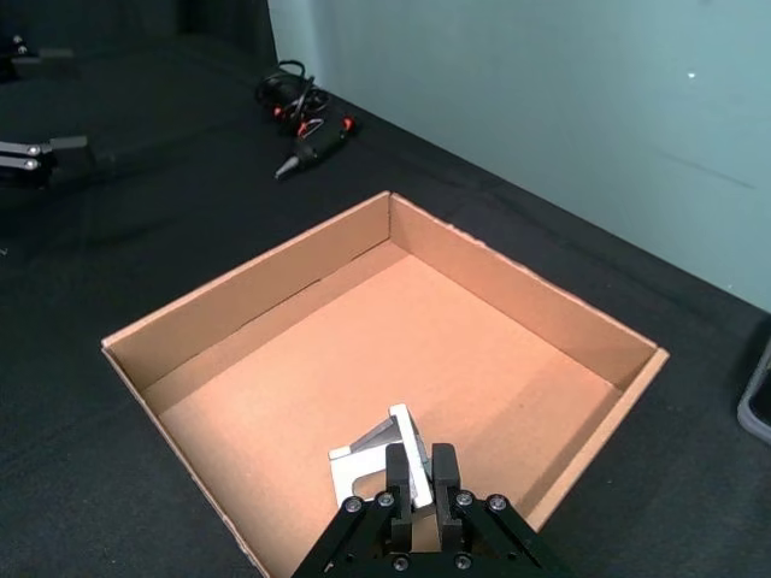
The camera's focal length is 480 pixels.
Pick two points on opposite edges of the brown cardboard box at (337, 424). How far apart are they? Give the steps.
True size ≈ 21.5 cm
Endpoints: (206, 495), (574, 297)
Apparent size = √((574 - 206)² + (495 - 297)²) = 418 px
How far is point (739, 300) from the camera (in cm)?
32.0
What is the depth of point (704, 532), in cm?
21.4
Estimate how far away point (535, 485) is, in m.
0.225
